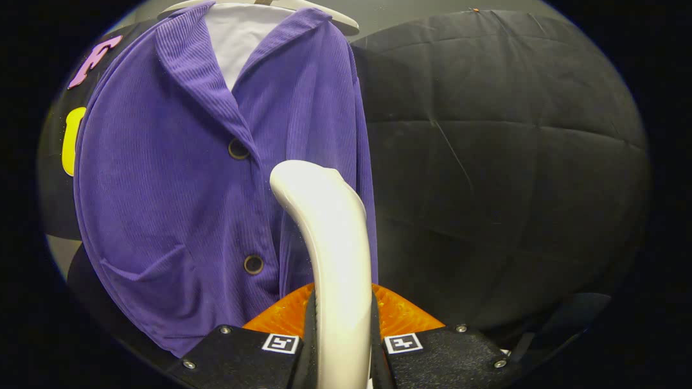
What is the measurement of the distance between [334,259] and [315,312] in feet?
0.127

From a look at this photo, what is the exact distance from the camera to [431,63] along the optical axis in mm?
548

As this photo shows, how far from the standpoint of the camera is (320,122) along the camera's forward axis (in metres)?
0.214

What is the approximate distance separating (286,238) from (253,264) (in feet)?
0.147

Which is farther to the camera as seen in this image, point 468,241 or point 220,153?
point 468,241

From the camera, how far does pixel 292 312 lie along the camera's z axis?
96 millimetres

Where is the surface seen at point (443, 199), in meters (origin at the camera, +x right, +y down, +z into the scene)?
(0.284, 0.016, 0.570)

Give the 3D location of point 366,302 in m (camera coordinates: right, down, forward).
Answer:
(0.012, 0.072, 0.107)

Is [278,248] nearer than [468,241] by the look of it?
Yes

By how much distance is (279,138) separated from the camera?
190mm

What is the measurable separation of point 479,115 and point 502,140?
104 millimetres

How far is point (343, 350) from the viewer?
0.084 m

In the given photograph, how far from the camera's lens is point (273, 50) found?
159 mm

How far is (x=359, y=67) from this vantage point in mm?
793

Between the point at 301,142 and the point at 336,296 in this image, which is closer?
the point at 336,296

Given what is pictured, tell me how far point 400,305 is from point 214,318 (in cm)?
19.5

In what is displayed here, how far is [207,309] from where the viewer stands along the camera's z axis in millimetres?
153

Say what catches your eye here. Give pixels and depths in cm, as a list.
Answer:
- black cloth wall [497,165]: 44.7 cm
- purple corduroy jacket [182,172]: 14.2 cm
- garment steamer [330,236]: 12.4 cm
